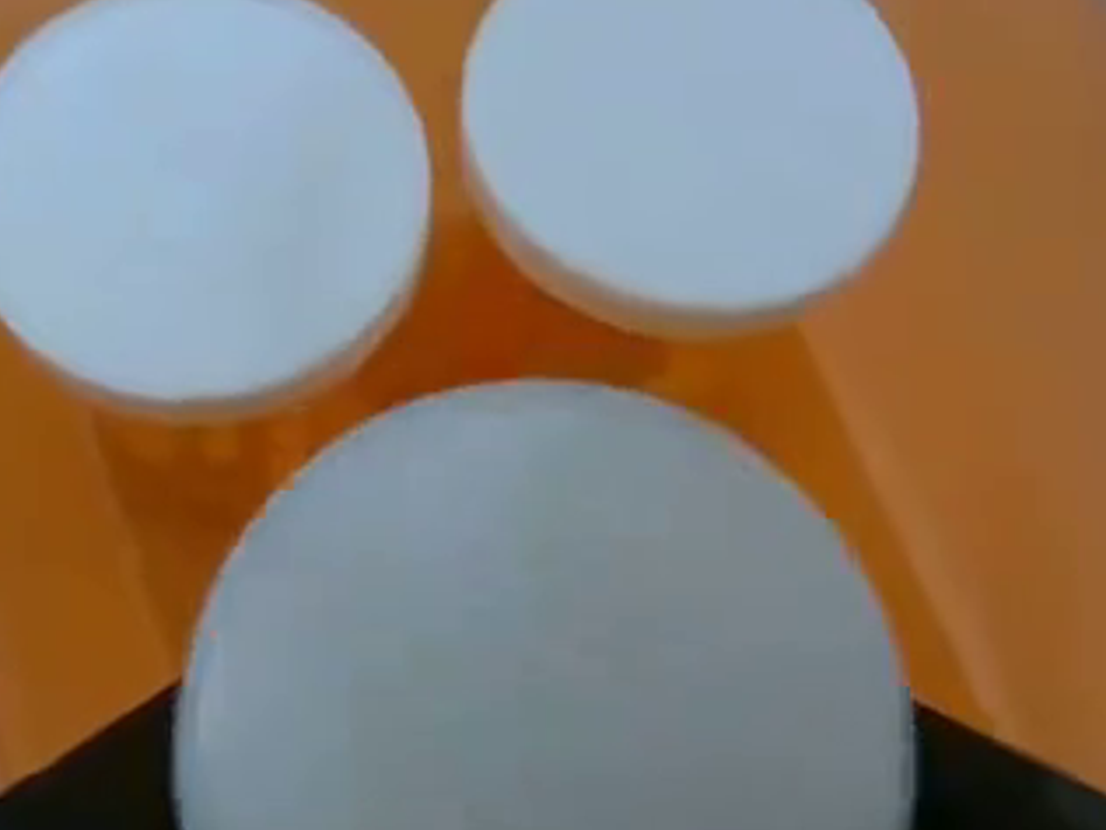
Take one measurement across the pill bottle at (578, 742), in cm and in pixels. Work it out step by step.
True span ≈ 4.6 cm
Opposite edges: (173, 742), (915, 742)
Span in the image = 915 − 173 = 742 px
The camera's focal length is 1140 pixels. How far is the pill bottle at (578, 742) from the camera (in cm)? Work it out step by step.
Depth = focal length × true span ÷ span in the image = 1140 × 4.6 ÷ 742 = 7.1 cm
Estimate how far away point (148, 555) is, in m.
0.162
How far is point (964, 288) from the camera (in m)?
0.184
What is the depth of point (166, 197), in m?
0.109
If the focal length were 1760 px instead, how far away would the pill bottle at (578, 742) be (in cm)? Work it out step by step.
Depth = focal length × true span ÷ span in the image = 1760 × 4.6 ÷ 742 = 10.9 cm
